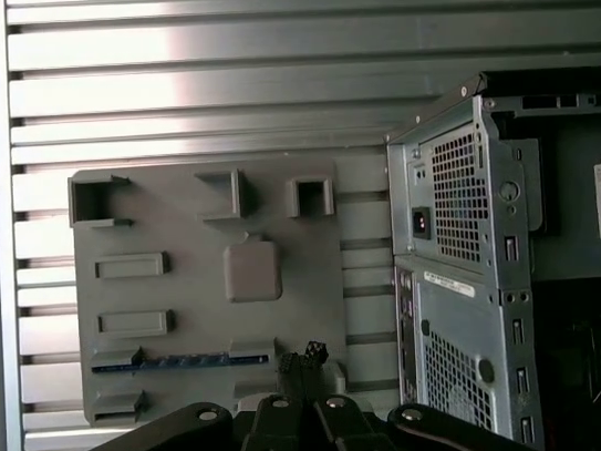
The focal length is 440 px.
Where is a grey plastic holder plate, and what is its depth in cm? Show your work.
Pixel: (156, 228)
Edges: (78, 297), (341, 279)
Apparent size = sqrt((341 - 78)**2 + (297 - 279)**2) = 264 px
True size ~ 21.7 cm
Distance = focal length * true size / apparent size = 440 * 21.7 / 264 = 36.2 cm
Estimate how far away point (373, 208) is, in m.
0.372
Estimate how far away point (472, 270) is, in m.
0.249
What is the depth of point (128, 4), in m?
0.374
